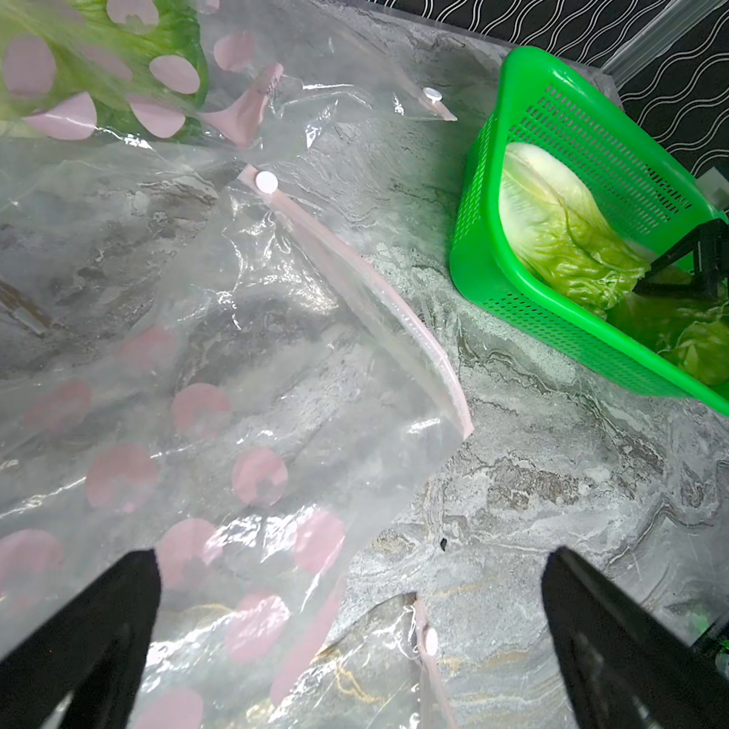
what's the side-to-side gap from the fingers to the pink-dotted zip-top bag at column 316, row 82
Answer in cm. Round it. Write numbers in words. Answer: two centimetres to the left
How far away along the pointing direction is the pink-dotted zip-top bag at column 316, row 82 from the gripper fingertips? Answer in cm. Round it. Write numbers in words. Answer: twenty-two centimetres
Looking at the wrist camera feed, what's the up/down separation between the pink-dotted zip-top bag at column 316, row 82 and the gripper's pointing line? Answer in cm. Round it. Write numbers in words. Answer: eleven centimetres up
